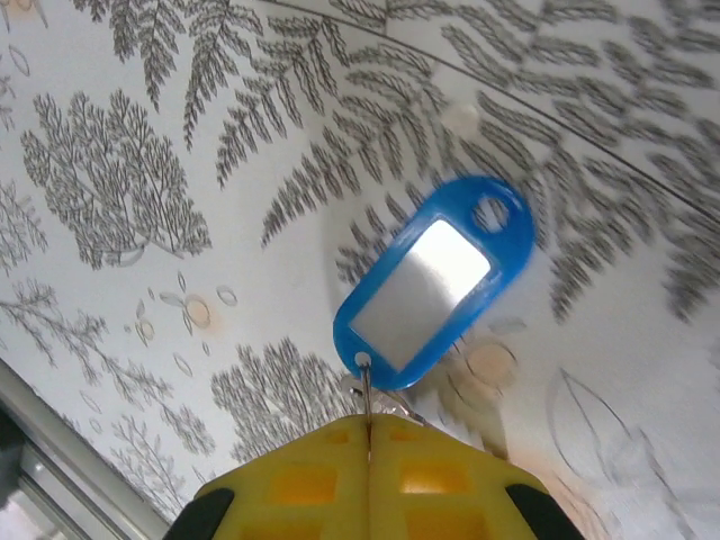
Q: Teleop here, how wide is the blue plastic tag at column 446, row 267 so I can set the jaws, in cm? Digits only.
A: 2.2
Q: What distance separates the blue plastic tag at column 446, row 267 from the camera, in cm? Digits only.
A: 8.7
